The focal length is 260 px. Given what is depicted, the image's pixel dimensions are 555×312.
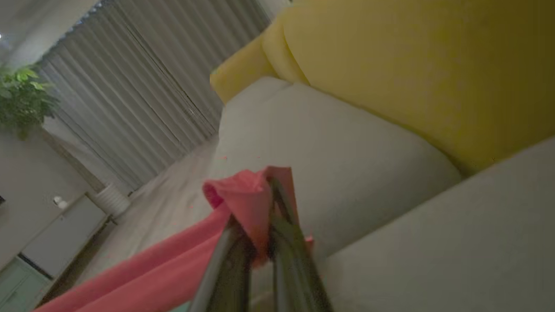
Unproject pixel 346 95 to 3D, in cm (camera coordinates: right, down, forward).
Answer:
(21.9, -19.3, 84.6)

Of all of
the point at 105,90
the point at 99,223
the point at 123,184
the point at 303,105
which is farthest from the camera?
the point at 123,184

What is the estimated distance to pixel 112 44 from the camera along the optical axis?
300.1cm

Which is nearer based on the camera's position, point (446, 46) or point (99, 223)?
point (446, 46)

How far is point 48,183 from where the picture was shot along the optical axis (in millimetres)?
2509

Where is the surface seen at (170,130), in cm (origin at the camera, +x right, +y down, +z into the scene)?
(-145.7, -35.1, 344.6)

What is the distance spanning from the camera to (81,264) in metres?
2.251

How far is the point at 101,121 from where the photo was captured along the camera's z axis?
10.783 feet

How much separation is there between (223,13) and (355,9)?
3044 millimetres

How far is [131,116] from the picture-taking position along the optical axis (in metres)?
3.319

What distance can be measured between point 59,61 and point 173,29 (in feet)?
4.871

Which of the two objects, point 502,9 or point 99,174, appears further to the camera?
point 99,174

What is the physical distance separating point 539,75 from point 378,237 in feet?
0.939

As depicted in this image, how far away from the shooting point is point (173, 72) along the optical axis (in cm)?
320.2

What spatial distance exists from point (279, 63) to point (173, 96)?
2051 mm

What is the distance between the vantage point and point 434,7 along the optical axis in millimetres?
336

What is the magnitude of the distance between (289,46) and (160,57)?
2.400 meters

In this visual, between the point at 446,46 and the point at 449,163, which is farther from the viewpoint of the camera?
the point at 449,163

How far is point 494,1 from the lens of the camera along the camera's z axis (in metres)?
0.304

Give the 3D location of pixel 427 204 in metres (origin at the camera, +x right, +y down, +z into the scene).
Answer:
(0.182, 0.060, 0.322)

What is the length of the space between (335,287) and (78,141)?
13.573 ft

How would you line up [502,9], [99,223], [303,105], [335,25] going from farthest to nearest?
[99,223], [303,105], [335,25], [502,9]

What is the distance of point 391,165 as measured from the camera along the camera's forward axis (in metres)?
0.437
